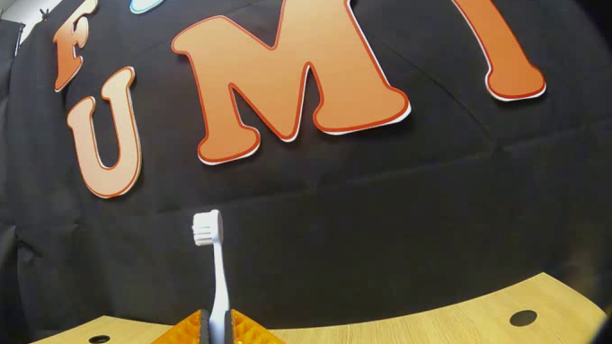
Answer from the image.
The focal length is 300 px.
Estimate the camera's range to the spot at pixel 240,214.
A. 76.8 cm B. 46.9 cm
B
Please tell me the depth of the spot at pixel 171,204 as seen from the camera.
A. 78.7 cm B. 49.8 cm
B
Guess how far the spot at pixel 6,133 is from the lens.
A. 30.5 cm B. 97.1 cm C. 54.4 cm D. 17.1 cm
C
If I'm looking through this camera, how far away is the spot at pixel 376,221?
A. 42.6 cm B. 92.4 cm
A
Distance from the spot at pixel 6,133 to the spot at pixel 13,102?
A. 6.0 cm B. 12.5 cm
B
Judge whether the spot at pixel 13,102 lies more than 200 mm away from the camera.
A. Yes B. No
A
